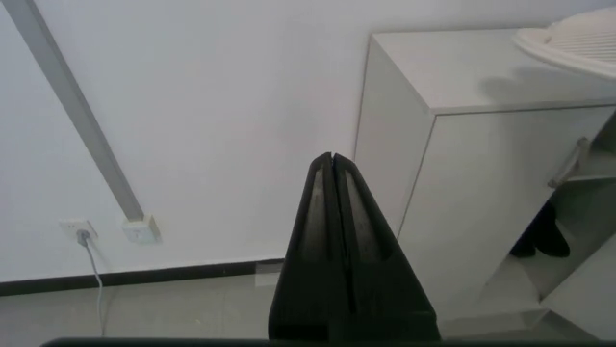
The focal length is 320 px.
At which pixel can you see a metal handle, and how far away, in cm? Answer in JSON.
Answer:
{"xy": [568, 164], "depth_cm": 43.5}

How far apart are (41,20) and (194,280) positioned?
72.9cm

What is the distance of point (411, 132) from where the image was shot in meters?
0.407

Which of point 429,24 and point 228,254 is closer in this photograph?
point 429,24

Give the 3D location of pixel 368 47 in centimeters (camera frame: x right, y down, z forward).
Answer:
(11.3, -23.1, 56.3)

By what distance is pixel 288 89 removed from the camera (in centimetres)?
60.2

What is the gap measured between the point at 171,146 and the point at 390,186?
1.468ft

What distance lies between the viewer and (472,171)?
41.7 centimetres

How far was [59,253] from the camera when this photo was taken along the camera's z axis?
841 mm

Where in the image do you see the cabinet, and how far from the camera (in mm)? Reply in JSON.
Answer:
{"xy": [452, 87], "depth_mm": 386}

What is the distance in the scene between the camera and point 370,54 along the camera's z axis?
0.550m

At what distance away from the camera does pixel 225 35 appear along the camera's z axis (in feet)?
1.742

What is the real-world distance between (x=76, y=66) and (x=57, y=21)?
0.072m

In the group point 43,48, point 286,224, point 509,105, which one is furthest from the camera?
point 286,224

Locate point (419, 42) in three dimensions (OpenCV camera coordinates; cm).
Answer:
(18.5, -21.7, 50.8)

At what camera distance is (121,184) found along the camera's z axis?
0.693 m

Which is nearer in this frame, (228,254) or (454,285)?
(454,285)

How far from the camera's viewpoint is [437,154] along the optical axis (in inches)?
15.19

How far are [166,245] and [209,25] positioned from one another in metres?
0.590
